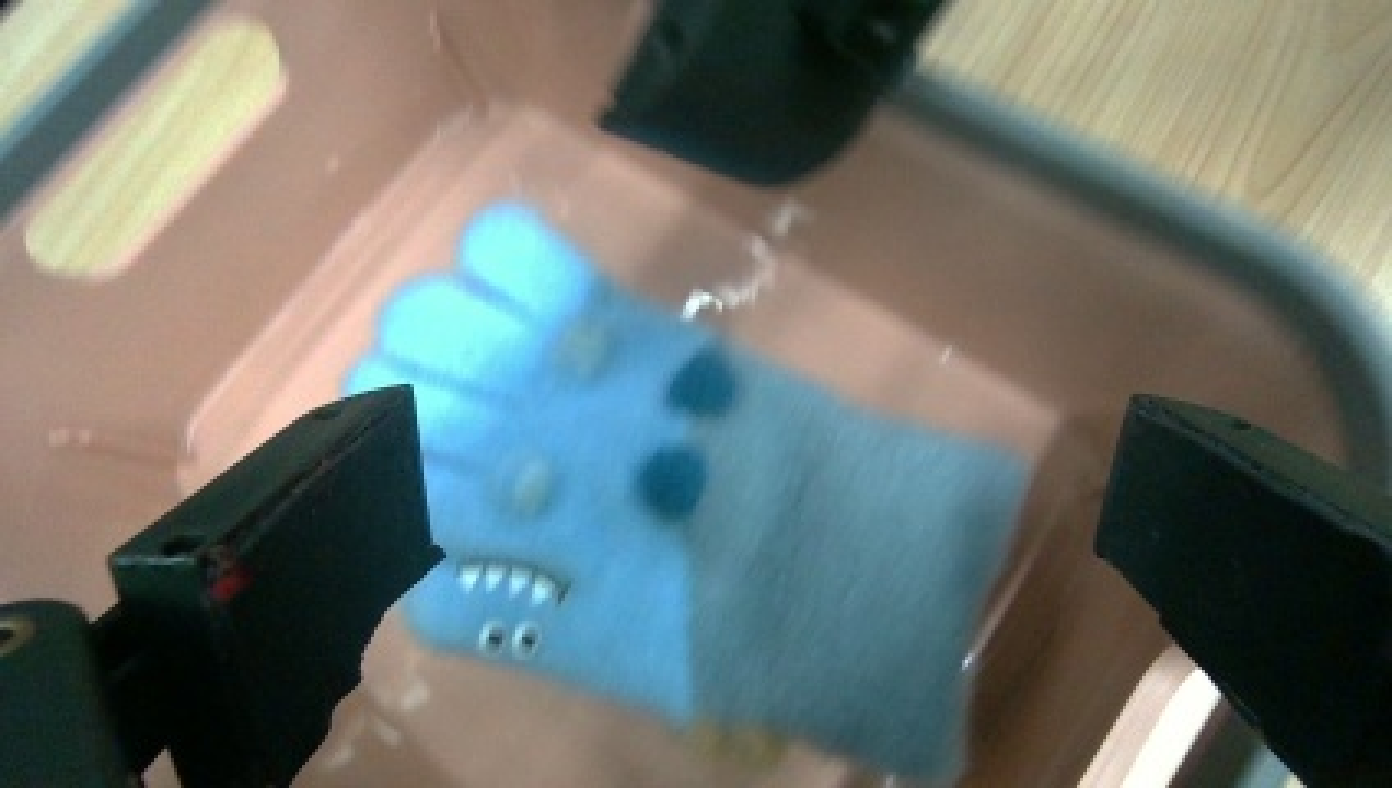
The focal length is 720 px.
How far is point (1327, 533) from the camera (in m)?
0.062
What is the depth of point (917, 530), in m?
0.191
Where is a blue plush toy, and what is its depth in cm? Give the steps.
Pixel: (622, 526)
Edge pixels: (358, 364), (959, 673)
Size in the image = √((959 − 358)² + (673 − 364)²) = 676 px
Actual size ≈ 19.5 cm
Depth = focal length × actual size / size in the image = 720 × 19.5 / 676 = 20.8 cm
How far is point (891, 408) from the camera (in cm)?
20.2
